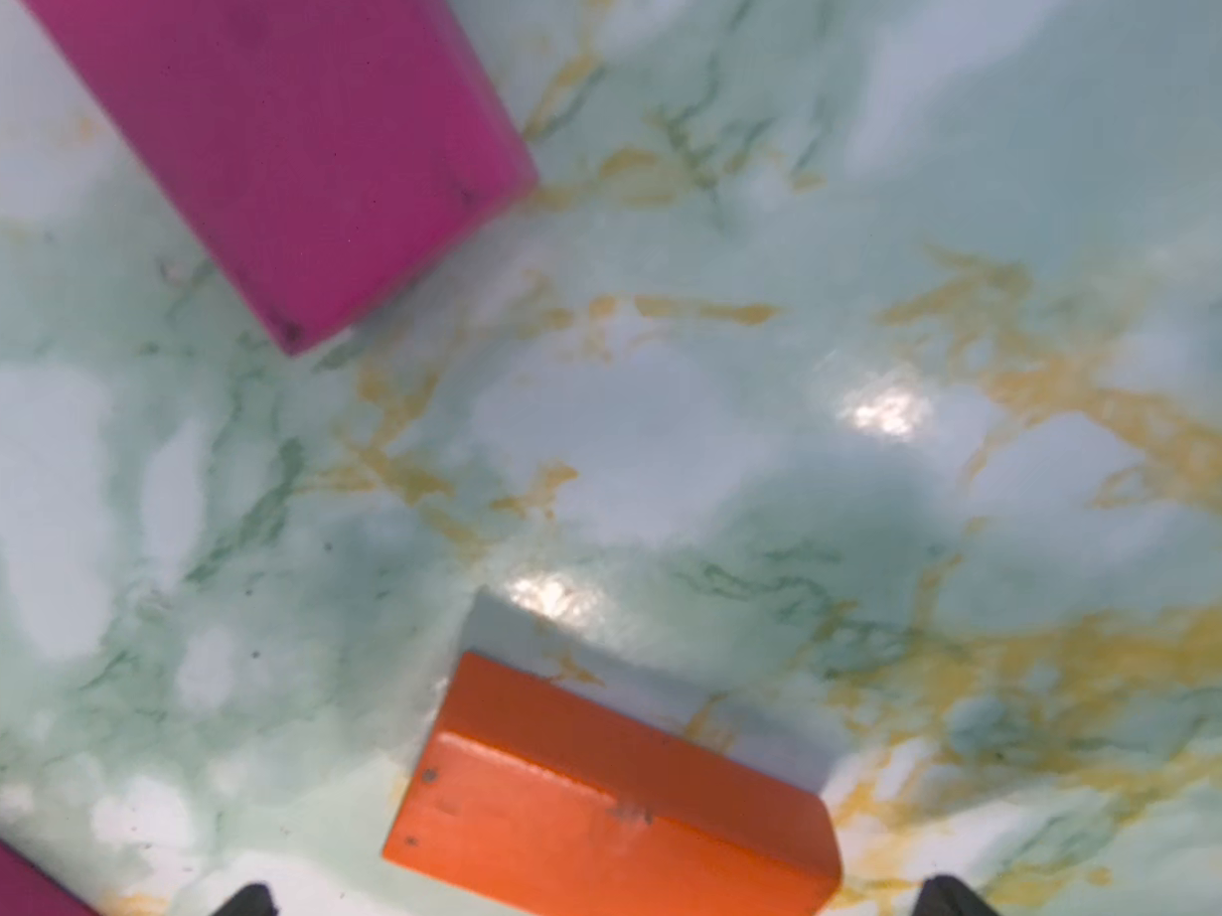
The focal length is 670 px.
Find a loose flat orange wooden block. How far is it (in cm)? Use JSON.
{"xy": [619, 816], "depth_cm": 9.0}
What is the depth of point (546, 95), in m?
0.067
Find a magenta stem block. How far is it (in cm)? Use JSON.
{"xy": [290, 122], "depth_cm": 5.7}
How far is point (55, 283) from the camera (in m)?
0.079
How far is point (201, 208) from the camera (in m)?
0.060
